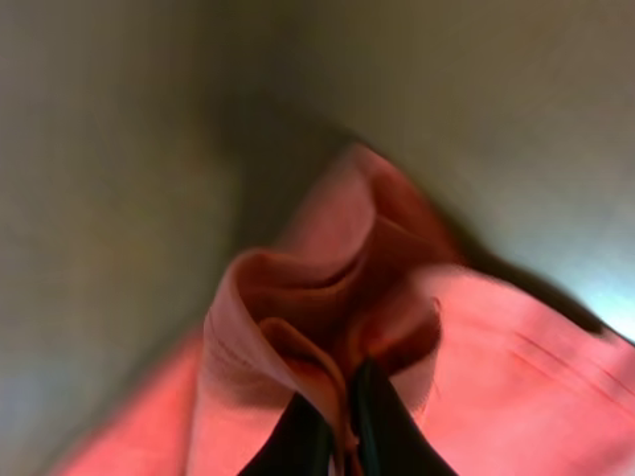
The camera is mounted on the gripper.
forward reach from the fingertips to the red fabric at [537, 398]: 4.2 centimeters
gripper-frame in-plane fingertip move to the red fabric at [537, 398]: 6.9 centimeters right and 4.3 centimeters down
